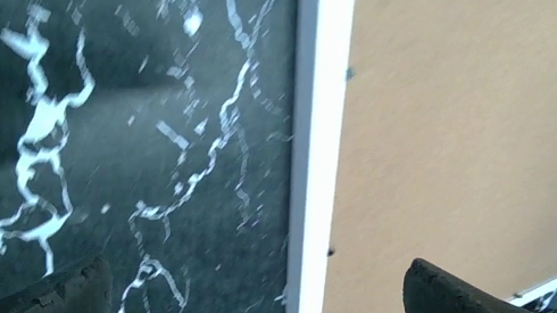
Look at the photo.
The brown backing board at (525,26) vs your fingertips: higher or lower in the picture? higher
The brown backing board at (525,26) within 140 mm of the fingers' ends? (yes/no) no
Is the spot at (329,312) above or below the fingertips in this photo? below
